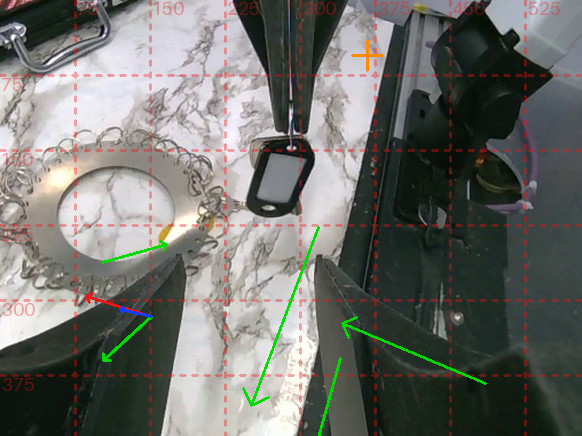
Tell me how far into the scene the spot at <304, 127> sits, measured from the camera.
0.165 metres.

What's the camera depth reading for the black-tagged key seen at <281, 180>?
It's roughly 0.180 metres from the lens.

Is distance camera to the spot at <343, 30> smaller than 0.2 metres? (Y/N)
N

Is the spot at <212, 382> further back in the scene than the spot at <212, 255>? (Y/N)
N

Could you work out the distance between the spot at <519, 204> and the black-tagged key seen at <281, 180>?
0.372 metres or so.

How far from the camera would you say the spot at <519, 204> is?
0.467 metres from the camera.

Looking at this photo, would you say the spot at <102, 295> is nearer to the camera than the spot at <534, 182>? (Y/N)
Y

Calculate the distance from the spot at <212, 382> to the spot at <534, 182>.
0.391 metres or so.

